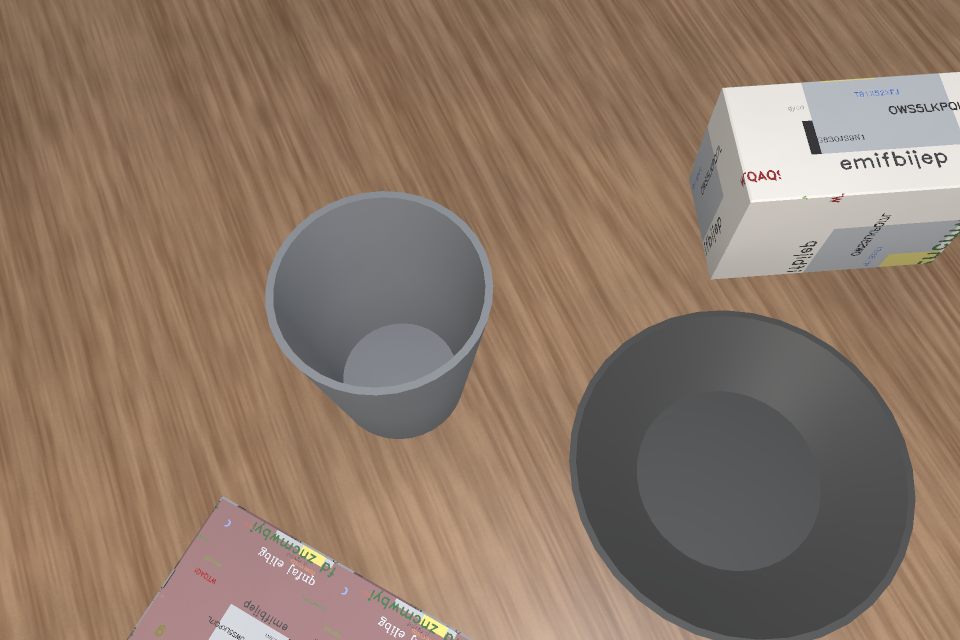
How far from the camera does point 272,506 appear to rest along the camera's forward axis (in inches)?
15.59

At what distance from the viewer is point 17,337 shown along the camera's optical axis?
431 millimetres

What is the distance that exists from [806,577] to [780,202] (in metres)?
0.162

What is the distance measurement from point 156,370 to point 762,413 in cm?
29.1

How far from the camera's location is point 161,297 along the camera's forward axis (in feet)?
1.444

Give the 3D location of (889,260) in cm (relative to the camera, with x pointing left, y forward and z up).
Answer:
(-20.7, 43.9, 3.0)

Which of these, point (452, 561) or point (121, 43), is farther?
point (121, 43)

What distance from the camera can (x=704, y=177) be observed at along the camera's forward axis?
0.440m

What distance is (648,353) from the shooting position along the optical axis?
0.406 m

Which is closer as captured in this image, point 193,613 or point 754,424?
point 193,613

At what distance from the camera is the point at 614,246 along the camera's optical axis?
1.482 feet

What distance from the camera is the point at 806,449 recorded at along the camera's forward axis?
402mm

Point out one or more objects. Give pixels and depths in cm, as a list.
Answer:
- box (829,175): 38.1 cm

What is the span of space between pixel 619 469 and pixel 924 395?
155mm

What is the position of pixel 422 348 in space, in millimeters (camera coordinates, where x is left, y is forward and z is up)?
(28, 424, -14)

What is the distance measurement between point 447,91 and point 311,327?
186mm

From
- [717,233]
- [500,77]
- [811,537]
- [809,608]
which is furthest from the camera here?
[500,77]

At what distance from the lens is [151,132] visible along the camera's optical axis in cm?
48.2
